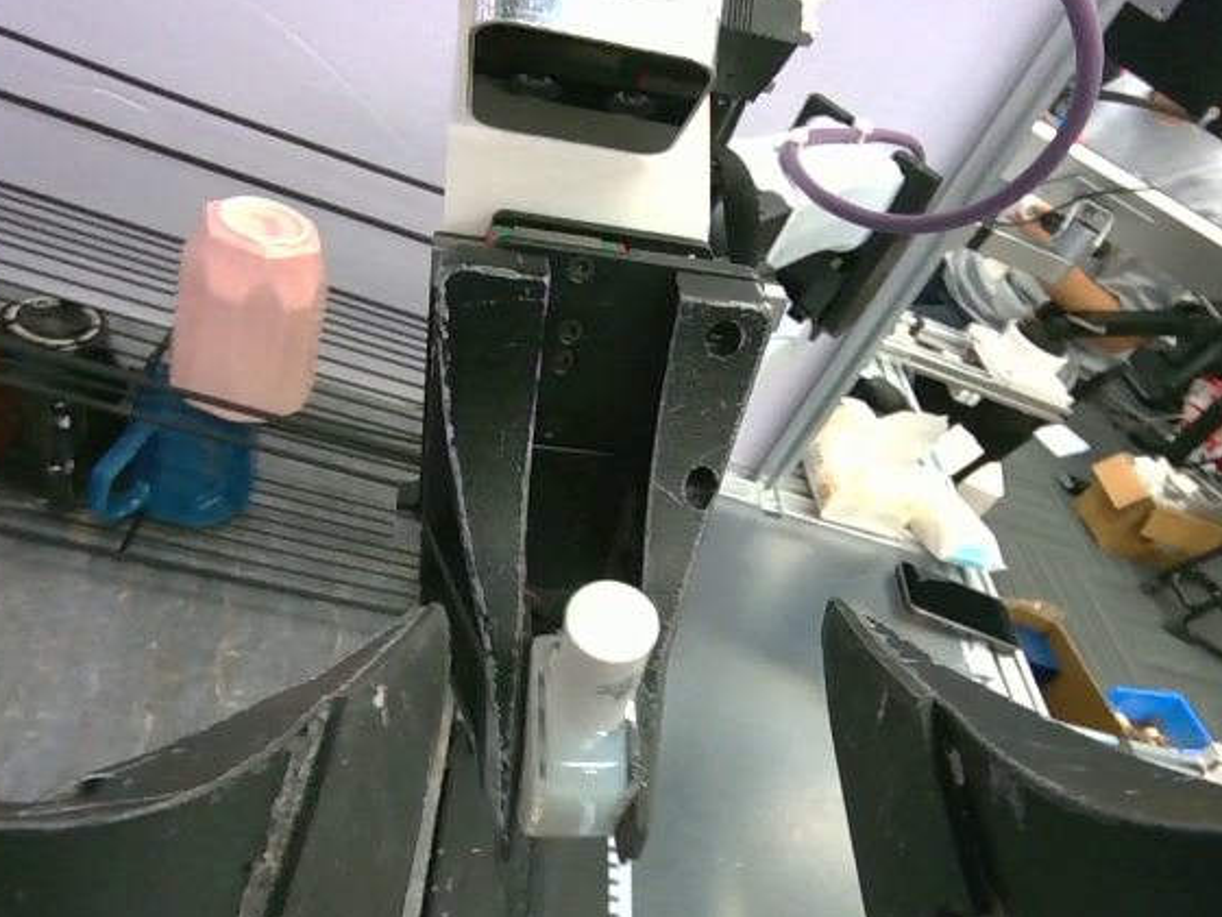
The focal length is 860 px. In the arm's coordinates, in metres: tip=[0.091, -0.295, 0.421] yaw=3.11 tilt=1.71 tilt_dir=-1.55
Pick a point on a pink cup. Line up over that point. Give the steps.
Pink cup: pixel (251, 292)
Where the gripper would land: (634, 619)
Error right in the image ~ -0.156 m
Error up in the image ~ 0.323 m
Image right, in the arm's axes = (cos(yaw), sin(yaw)) = (cos(3.11), sin(3.11)) = (-1.000, 0.032)
Image up, in the arm's axes = (-sin(yaw), cos(yaw)) = (-0.032, -1.000)
Move = error right * image right + error up * image up = -0.156 * (-1.000, 0.032) + 0.323 * (-0.032, -1.000) = (0.146, -0.328) m
Goal = tip + move = (0.091, -0.295) + (0.146, -0.328) = (0.237, -0.623) m
Length of the move = sqrt(0.146**2 + (-0.328)**2) = 0.359 m
Lined up before the move (within 0.02 m)? 0.359 >= 0.02, so no
